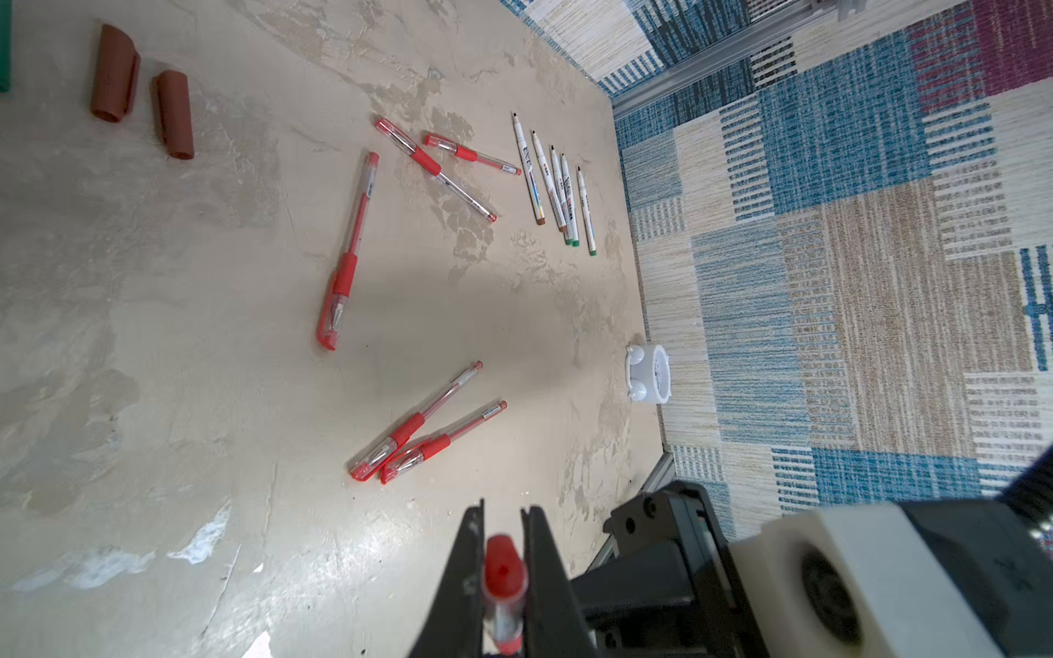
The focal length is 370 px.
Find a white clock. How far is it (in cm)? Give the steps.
Location: (652, 381)
Edge pixels: (649, 344), (649, 402)
Size in pixels = 402 - 344 = 58 px
Actual size ≈ 9.8 cm
Distance from the camera = focal length * actual size / size in pixels = 370 * 9.8 / 58 = 62.5 cm
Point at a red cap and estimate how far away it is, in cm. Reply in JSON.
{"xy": [502, 571], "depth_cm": 7.3}
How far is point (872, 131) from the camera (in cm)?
56.7
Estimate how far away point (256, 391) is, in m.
0.217
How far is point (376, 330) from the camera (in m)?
0.280
